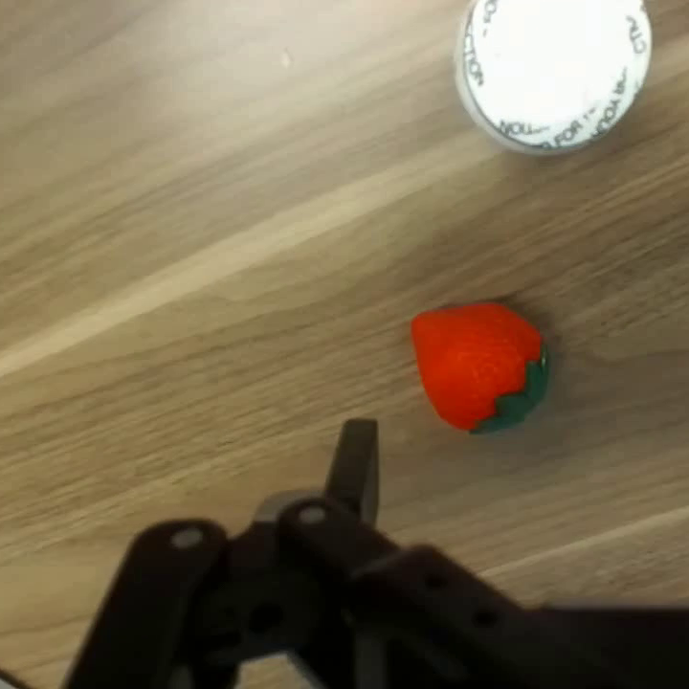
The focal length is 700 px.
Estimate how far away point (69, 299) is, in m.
0.266
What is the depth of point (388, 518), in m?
0.288
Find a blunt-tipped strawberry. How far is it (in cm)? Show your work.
Position in the image: (476, 365)
Edges: (420, 378), (548, 352)
Size in the image = sqrt((548 - 420)^2 + (378 - 352)^2) = 131 px
Physical size ≈ 4.2 cm
Depth = focal length * physical size / size in the image = 700 * 4.2 / 131 = 22.4 cm
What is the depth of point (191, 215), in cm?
25.1
